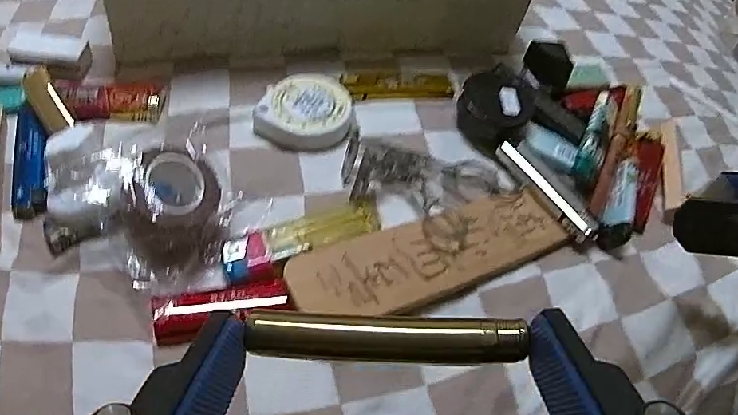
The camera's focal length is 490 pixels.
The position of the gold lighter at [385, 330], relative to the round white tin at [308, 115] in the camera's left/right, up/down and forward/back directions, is 4.3 cm right, 7.7 cm down and 16.3 cm back.
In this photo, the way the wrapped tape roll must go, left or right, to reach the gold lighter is right.
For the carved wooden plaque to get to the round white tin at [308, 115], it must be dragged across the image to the left.
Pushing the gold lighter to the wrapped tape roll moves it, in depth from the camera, farther
